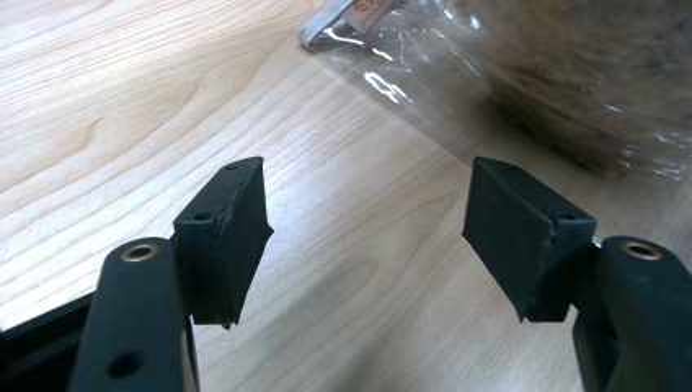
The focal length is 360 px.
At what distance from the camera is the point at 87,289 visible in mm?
121

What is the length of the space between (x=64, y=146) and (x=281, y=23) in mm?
134

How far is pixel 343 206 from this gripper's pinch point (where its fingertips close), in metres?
0.041

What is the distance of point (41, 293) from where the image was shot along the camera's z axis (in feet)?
0.392

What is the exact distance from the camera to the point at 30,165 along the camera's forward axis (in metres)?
0.146

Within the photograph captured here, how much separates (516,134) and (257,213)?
140 millimetres

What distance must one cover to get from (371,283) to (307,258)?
0.083ft

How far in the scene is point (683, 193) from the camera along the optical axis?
16.6 centimetres

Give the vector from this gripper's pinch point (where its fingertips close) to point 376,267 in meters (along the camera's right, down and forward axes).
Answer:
(0.007, 0.031, 0.026)

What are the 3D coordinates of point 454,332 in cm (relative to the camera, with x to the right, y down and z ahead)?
(3.8, 4.7, 12.3)

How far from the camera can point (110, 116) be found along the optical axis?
164 millimetres

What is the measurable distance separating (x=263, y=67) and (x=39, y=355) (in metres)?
0.163

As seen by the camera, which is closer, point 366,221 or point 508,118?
point 366,221

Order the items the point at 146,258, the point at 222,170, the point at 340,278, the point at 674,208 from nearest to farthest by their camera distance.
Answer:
the point at 146,258 → the point at 222,170 → the point at 340,278 → the point at 674,208

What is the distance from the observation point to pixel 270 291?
0.126 meters

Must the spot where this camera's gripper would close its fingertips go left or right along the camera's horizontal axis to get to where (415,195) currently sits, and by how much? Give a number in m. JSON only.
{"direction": "right", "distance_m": 0.025}

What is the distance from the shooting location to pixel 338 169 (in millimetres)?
158

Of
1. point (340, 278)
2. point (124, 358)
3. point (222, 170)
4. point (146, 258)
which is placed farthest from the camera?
point (340, 278)

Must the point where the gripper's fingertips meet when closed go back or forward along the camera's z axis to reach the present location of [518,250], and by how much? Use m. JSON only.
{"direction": "back", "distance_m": 0.023}

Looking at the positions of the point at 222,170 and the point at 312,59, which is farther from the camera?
the point at 312,59

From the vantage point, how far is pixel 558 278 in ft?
0.253

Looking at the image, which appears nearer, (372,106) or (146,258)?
(146,258)

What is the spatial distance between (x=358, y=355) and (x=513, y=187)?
2.84 inches

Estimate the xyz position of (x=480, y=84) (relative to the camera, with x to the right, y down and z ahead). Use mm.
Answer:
(75, -63, 198)

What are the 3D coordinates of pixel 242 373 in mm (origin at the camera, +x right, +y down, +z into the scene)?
(-33, 56, 111)

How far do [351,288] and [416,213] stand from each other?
0.043 m

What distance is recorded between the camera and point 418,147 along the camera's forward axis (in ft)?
0.552
